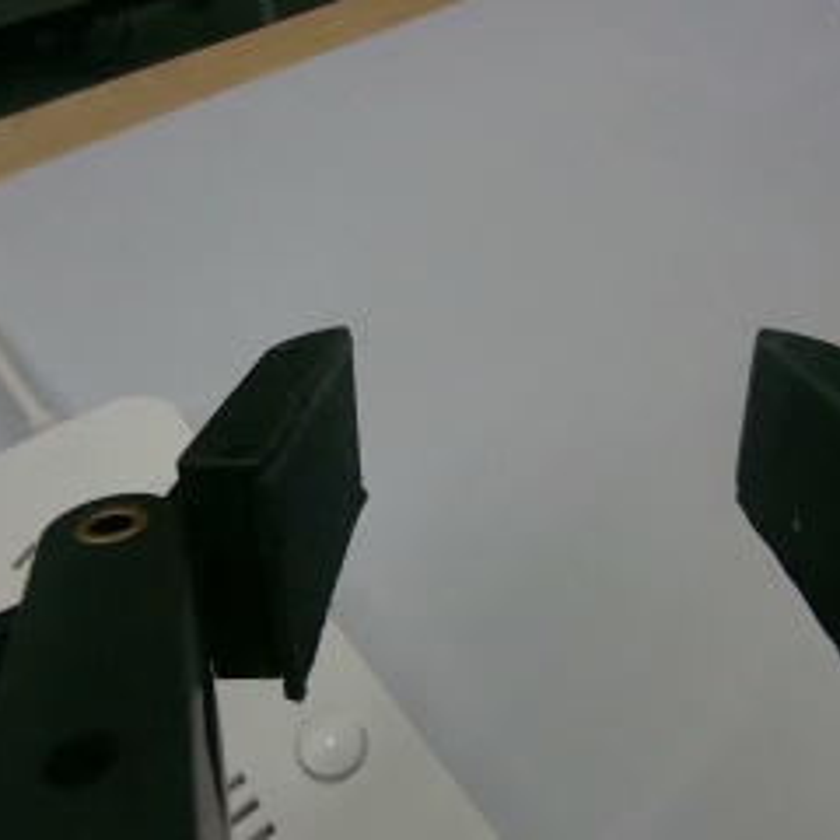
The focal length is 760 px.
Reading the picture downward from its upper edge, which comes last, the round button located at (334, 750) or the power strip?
The round button.
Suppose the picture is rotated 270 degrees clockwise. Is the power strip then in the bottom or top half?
Bottom.
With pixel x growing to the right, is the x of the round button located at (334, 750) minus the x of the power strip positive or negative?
Positive.
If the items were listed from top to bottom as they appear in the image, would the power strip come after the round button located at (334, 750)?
No.
